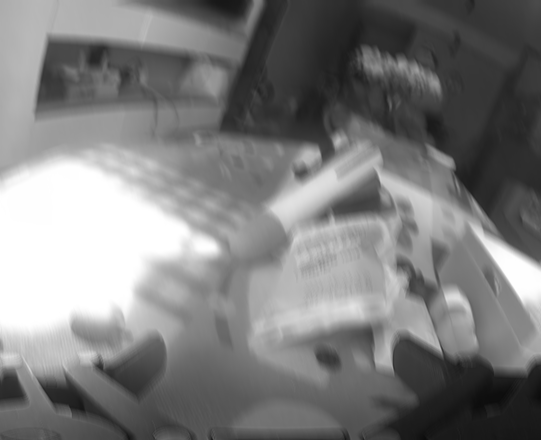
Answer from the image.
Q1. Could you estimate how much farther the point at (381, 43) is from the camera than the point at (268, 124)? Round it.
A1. 206 cm

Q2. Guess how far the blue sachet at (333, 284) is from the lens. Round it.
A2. 18 cm

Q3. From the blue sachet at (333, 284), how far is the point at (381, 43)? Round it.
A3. 643 cm

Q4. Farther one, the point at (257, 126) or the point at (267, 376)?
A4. the point at (257, 126)

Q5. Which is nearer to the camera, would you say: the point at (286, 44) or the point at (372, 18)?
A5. the point at (286, 44)

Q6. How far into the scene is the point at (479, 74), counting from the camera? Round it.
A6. 455 cm

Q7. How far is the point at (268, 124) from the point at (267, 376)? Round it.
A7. 340 cm

